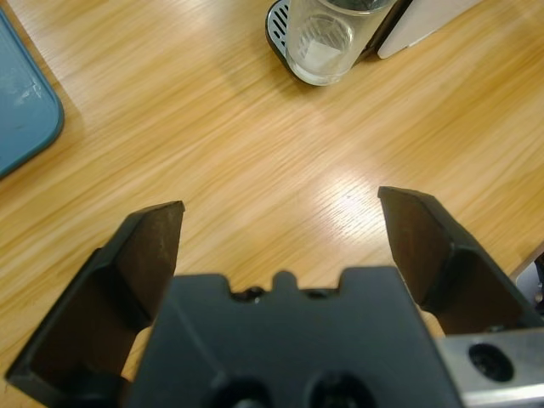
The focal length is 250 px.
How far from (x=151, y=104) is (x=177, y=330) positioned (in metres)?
0.251

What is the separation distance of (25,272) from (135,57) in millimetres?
221

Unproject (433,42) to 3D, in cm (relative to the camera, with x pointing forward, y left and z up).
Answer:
(27.7, -17.3, 19.8)

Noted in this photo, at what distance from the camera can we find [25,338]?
0.707ft

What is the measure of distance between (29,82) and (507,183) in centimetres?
49.9

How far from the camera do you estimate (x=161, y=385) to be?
1.65 inches

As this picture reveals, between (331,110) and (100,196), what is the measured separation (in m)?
0.238

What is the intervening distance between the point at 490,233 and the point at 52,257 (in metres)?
0.437

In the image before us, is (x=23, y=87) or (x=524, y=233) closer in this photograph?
(x=23, y=87)

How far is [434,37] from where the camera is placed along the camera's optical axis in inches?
10.92

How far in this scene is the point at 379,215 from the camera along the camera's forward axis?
26.0 cm

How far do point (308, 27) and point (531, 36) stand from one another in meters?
0.332

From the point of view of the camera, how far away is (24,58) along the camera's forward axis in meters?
0.224

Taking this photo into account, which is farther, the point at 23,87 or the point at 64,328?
the point at 23,87

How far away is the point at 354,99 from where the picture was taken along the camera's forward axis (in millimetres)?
263

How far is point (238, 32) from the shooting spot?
0.827 feet

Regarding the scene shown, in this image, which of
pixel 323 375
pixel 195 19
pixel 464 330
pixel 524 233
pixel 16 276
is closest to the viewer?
pixel 323 375

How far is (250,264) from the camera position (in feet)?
0.796

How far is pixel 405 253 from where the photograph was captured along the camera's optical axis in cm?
9.8

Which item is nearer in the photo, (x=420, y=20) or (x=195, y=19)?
(x=420, y=20)

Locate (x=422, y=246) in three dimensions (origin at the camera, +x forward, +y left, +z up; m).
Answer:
(0.087, -0.050, -0.009)

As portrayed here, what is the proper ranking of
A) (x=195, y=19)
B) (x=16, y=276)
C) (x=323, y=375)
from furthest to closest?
1. (x=195, y=19)
2. (x=16, y=276)
3. (x=323, y=375)

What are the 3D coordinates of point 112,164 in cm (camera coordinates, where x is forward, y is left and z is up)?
(23.2, 15.2, 5.2)
